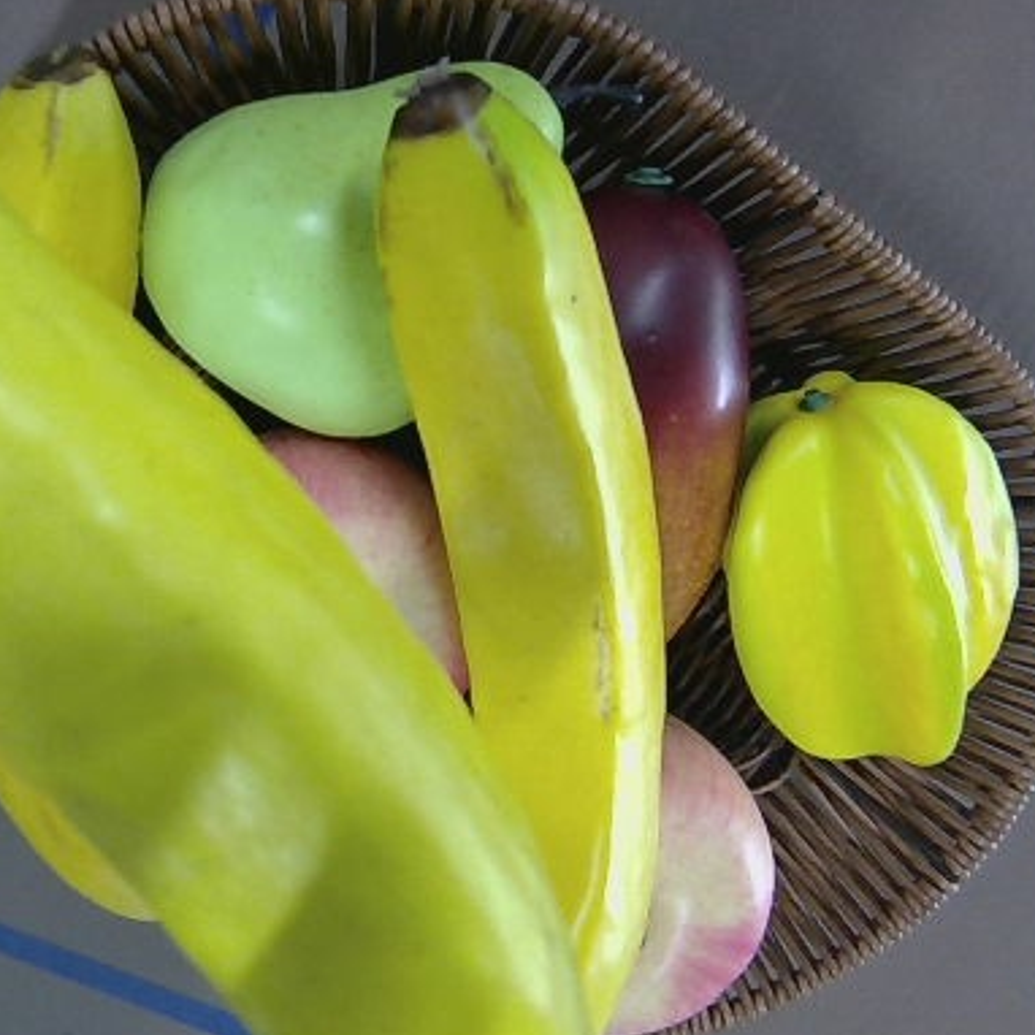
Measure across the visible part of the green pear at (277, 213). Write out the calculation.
True size ≈ 6.2 cm
Edge pixels: (274, 412), (280, 95)
Size in the image = sqrt((280 - 274)^2 + (412 - 95)^2) = 317 px
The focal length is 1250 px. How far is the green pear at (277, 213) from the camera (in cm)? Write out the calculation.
Distance = focal length * true size / size in the image = 1250 * 6.2 / 317 = 24.4 cm
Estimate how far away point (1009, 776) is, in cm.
33.3
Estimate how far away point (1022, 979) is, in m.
0.41
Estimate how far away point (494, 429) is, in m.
0.23
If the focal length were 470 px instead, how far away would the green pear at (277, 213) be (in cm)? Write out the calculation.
Distance = focal length * true size / size in the image = 470 * 6.2 / 317 = 9.2 cm
